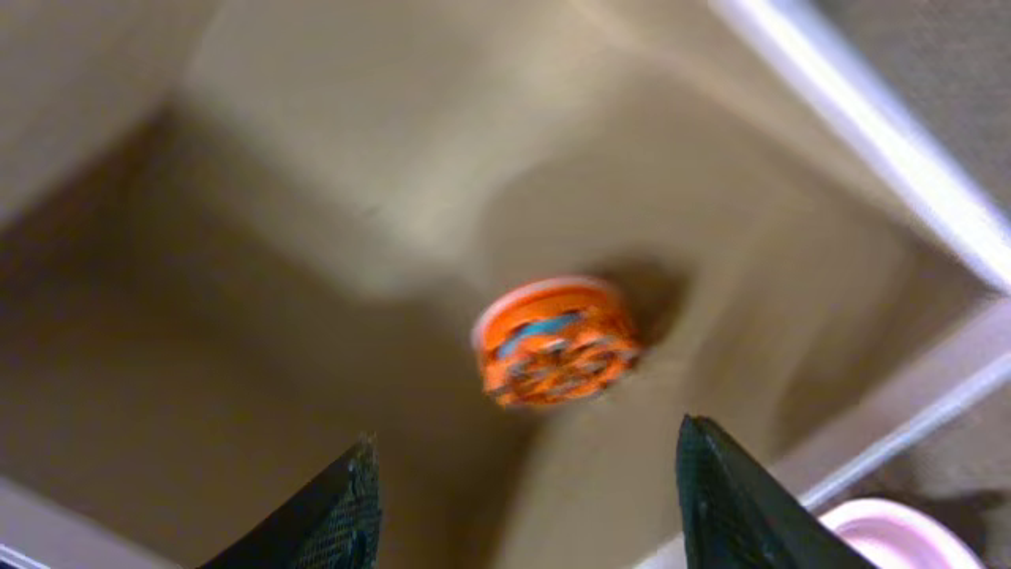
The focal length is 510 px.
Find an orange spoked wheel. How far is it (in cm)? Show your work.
Location: (556, 346)
Edges: (479, 360), (630, 321)
Apparent span = √((630 - 479)² + (360 - 321)²) = 156 px
Real span ≈ 5.3 cm
Depth = focal length × real span / apparent span = 510 × 5.3 / 156 = 17.3 cm
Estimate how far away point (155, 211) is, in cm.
19.1
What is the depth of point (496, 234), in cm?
18.8
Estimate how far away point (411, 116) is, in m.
0.174
